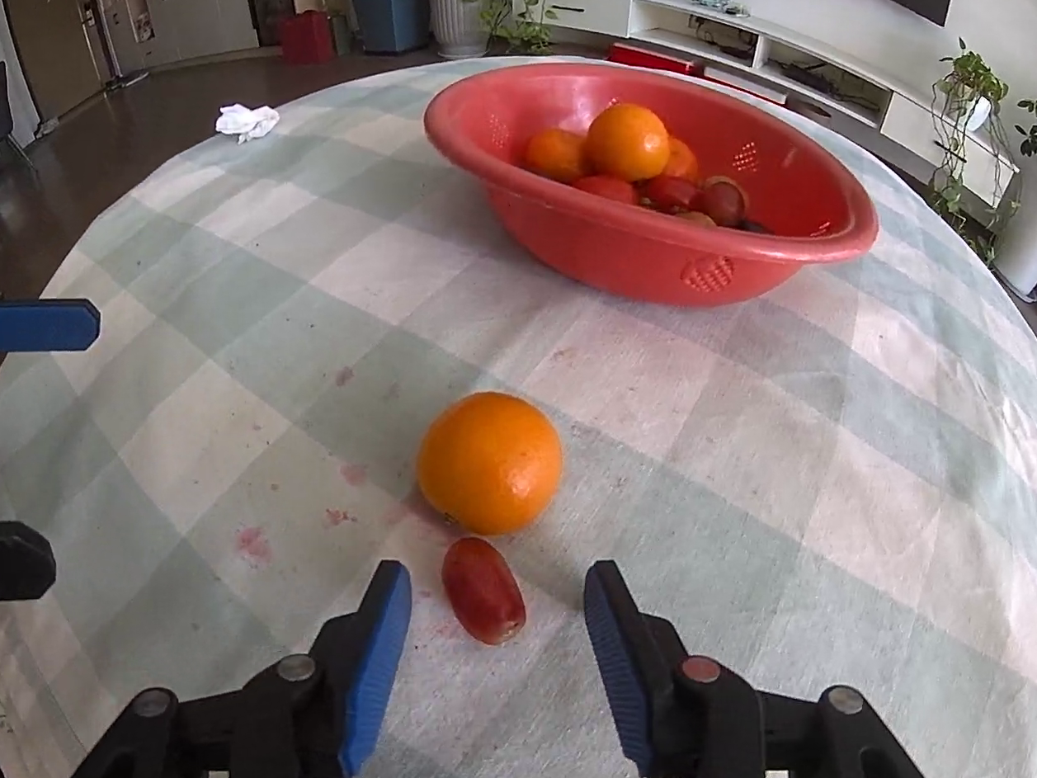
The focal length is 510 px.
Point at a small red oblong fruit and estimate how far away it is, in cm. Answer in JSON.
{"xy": [483, 601], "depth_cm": 11.6}
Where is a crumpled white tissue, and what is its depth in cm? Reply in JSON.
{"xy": [247, 119], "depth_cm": 28.4}
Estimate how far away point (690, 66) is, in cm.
145.3
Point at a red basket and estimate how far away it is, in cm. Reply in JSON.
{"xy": [699, 278], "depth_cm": 15.4}
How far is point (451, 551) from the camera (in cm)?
12.7
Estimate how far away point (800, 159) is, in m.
0.19
